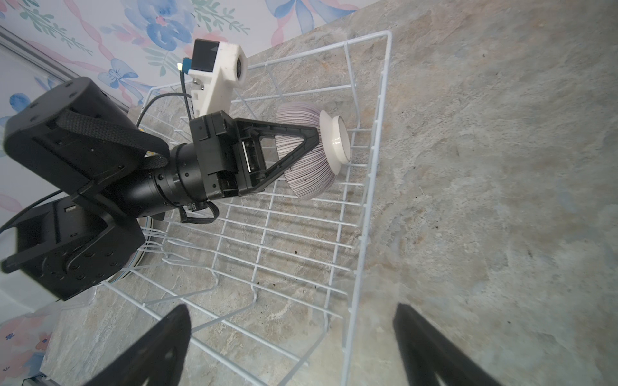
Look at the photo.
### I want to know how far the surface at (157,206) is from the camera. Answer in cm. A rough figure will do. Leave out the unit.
21

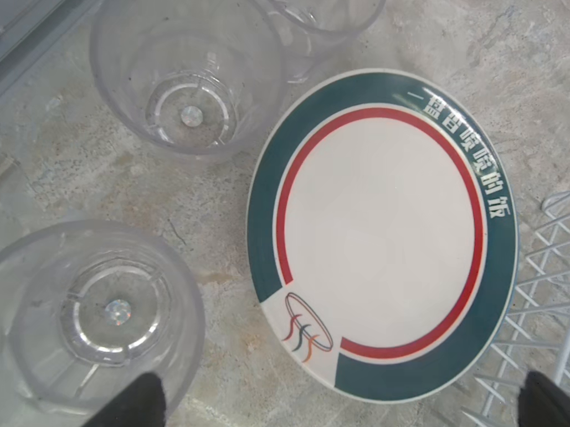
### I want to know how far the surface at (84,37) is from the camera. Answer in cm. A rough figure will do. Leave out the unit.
25

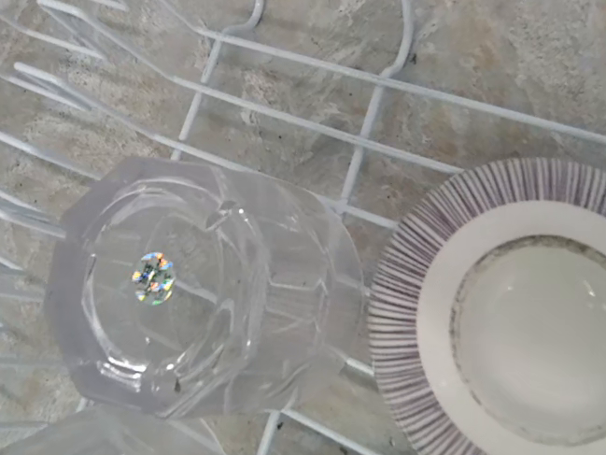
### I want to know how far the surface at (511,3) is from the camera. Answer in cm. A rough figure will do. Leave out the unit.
26

